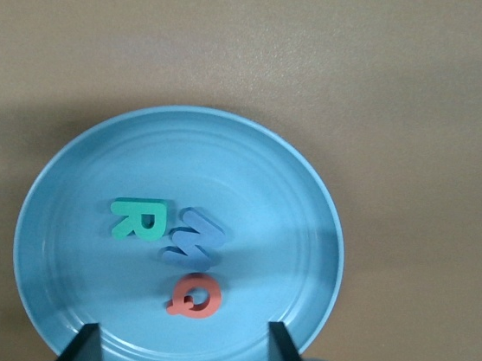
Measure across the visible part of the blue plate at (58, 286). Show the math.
Physical span ≈ 19.5 cm
Opposite edges: (13, 254), (343, 254)
Span in pixels = 343 - 13 = 330 px
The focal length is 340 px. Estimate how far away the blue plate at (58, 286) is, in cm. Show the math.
Distance = focal length * physical span / span in pixels = 340 * 19.5 / 330 = 20.1 cm
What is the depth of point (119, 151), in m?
0.193
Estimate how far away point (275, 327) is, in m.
0.143
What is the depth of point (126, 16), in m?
0.182
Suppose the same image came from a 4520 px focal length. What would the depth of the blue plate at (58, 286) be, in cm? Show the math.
Distance = focal length * physical span / span in pixels = 4520 * 19.5 / 330 = 267.1 cm
